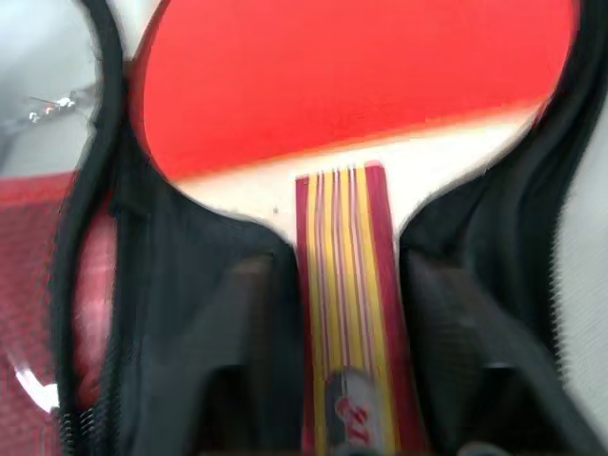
Question: Which one is deeper in the image, pixel [224, 217] or pixel [395, 389]?
Answer: Probably pixel [224, 217].

Question: For this image, determine the depth of pixel [331, 261].
Answer: Somewhere near 9.1 centimeters.

Question: What depth does the camera see pixel [137, 241] at?
Answer: Looks like 13.3 centimeters.

Question: please estimate depth for pixel [189, 154]
Answer: Somewhere near 13.4 centimeters.

